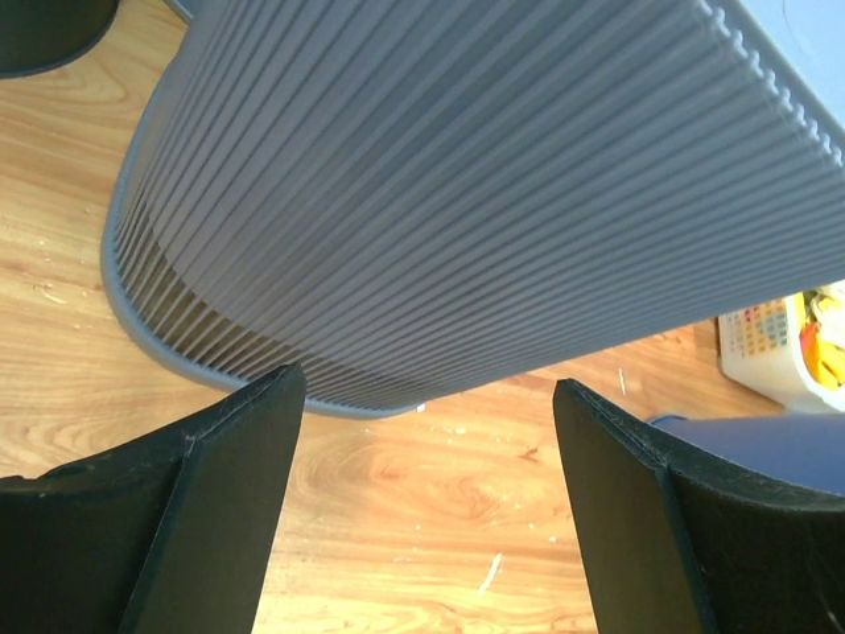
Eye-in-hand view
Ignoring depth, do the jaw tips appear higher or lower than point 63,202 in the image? lower
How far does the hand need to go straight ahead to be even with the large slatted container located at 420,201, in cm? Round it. ~4 centimeters
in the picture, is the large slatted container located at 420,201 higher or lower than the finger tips higher
